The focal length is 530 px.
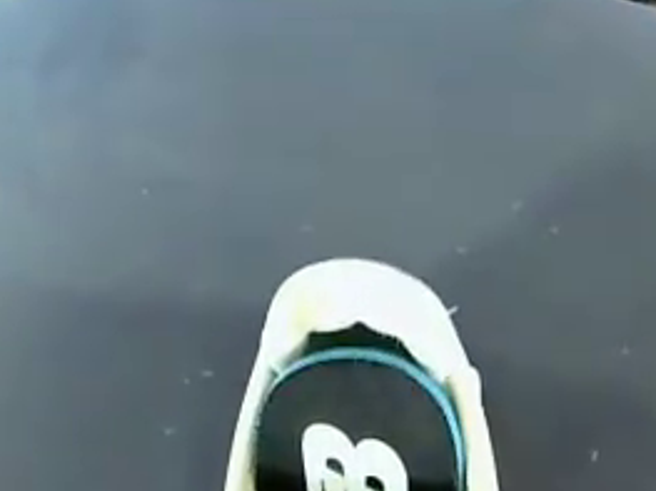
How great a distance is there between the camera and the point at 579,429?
0.687ft

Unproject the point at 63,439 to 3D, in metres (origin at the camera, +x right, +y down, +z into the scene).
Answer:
(-0.133, 0.093, 0.226)

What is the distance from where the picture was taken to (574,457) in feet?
0.668

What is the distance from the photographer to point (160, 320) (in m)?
0.252

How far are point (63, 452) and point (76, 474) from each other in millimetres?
14

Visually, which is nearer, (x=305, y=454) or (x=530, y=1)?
(x=305, y=454)

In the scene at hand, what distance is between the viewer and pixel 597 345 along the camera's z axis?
22.7 cm

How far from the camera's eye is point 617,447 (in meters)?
0.203

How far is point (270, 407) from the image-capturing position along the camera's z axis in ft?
0.433

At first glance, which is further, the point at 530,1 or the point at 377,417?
the point at 530,1

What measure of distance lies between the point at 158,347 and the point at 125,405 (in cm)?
3.3

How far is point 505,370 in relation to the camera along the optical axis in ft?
0.740

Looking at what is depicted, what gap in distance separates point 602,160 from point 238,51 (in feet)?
0.794

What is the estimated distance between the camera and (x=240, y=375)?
235mm

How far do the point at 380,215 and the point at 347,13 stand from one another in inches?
6.71

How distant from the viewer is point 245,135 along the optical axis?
0.302 meters

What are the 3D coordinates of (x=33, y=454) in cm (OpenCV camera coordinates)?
(-15.2, 10.2, 22.4)

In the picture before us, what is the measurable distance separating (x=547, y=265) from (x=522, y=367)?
0.056 meters

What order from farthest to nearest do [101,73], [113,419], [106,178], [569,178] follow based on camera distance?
[101,73] > [106,178] > [569,178] > [113,419]

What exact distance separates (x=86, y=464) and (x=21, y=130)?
0.797ft

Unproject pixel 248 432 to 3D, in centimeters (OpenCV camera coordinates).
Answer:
(-2.2, 5.0, 13.5)

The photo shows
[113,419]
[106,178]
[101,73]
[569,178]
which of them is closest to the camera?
[113,419]

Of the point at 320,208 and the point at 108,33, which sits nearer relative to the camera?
the point at 320,208
